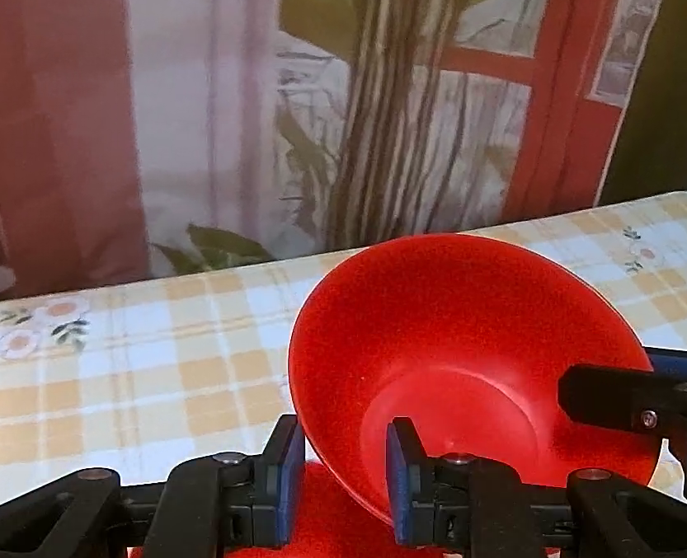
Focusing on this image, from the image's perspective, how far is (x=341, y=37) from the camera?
15.30 inches

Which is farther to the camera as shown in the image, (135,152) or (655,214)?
(655,214)

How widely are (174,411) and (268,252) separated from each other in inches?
8.24

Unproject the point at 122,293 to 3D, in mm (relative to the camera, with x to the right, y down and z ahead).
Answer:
(-144, 9, 386)

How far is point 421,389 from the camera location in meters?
0.219

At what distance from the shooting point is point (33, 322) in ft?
1.160

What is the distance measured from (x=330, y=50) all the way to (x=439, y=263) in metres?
0.234

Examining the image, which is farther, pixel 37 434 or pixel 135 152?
pixel 135 152

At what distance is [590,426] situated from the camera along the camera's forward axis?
0.641 feet

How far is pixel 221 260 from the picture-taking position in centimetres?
49.1

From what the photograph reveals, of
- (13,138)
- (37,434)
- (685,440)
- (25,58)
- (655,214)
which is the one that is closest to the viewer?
(685,440)

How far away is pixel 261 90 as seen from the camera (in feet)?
1.317

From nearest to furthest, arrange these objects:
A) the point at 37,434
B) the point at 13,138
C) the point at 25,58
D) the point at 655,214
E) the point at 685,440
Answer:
the point at 685,440, the point at 37,434, the point at 25,58, the point at 13,138, the point at 655,214

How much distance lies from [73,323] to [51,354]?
0.028 m

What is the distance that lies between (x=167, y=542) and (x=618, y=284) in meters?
0.419

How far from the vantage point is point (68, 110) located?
1.213ft

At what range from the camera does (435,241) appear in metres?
0.215

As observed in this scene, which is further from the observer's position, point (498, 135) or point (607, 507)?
point (498, 135)

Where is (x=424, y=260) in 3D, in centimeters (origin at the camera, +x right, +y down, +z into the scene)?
(2.8, -0.6, 21.6)

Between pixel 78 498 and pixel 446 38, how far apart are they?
39.4 centimetres

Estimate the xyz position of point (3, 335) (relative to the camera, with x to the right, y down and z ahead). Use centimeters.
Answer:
(-21.1, 3.4, 34.0)

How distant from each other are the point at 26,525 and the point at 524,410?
182 millimetres

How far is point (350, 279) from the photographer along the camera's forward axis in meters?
0.203
